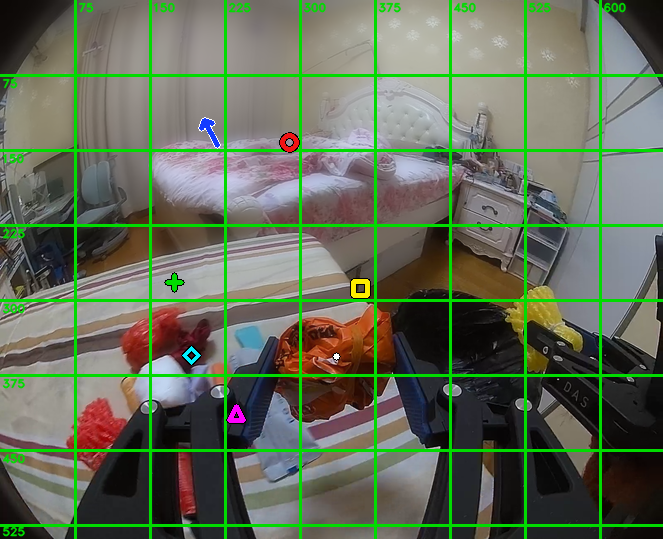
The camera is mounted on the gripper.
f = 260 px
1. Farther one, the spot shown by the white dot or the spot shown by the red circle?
The spot shown by the red circle
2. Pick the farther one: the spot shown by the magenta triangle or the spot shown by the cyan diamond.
The spot shown by the cyan diamond
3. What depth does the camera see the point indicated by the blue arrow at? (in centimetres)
About 211.0 cm
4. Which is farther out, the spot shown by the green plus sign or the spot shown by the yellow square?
The spot shown by the yellow square
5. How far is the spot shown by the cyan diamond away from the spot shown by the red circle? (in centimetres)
About 118.4 cm
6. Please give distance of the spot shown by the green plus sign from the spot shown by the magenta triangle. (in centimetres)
About 29.6 cm
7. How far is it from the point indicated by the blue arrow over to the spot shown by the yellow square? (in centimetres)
About 249.2 cm
